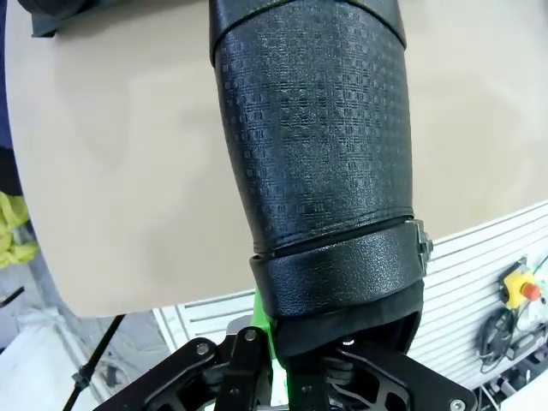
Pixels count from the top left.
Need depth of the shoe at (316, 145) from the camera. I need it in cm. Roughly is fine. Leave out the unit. 9
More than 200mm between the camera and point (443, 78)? yes
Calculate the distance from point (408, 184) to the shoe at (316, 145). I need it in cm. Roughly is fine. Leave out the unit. 4
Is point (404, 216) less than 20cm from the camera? yes
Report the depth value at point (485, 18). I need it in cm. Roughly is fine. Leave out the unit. 31
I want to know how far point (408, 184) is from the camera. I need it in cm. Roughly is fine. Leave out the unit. 10
